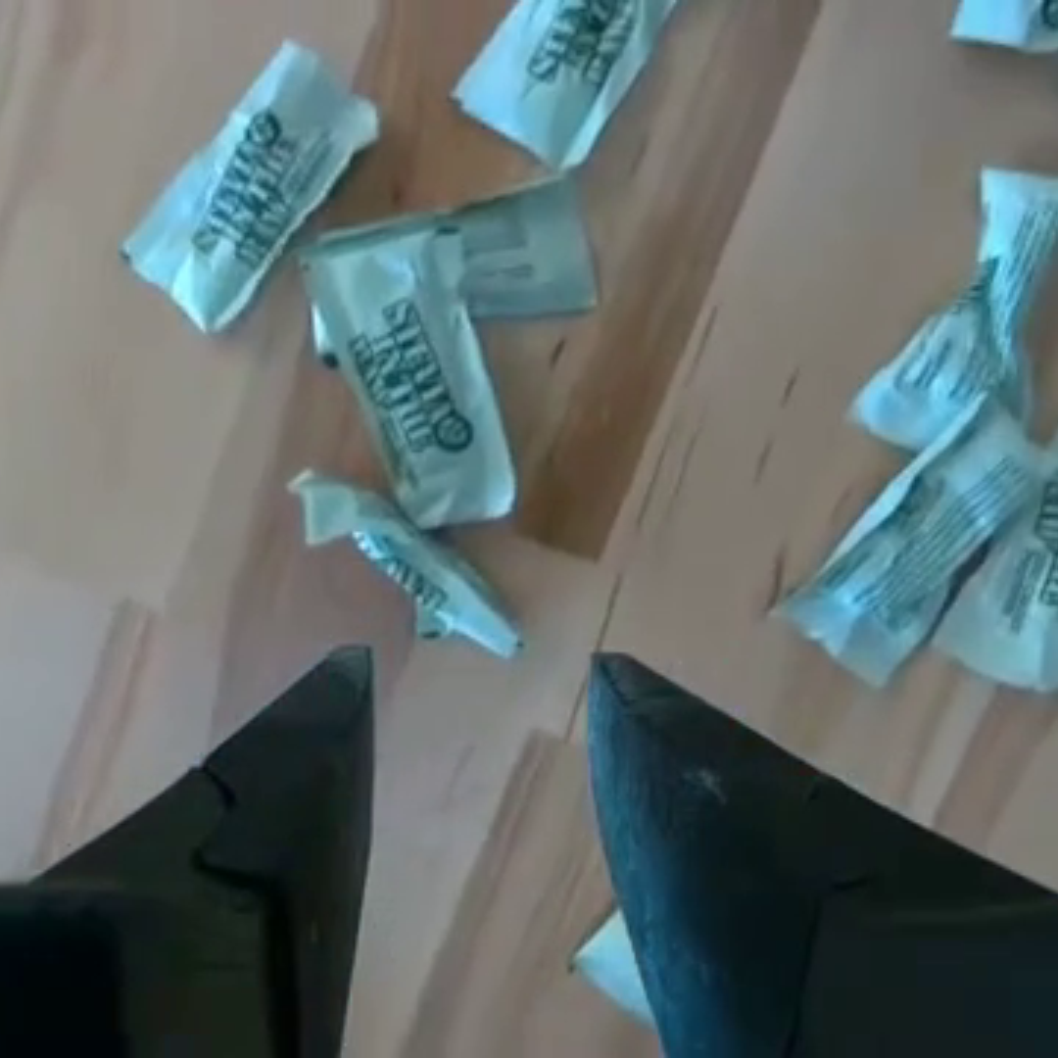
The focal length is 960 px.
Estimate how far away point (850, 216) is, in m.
0.197
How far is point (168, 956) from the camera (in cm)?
4.1
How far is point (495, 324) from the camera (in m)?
0.207
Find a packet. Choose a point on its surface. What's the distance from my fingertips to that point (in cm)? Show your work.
Where the fingertips would meet: at (494, 704), depth ~ 11.0 cm
Packet: at (260, 177), depth ~ 20.5 cm
Ahead = object depth - fingertip depth = 20.5 - 11.0 = 9.5 cm
Right of the fingertips ~ -4.2 cm
Down from the fingertips ~ -9.7 cm
Total distance = sqrt(ahead**2 + right**2 + down**2) = sqrt(9.5**2 + (-4.2)**2 + (-9.7)**2) = 14.2 cm
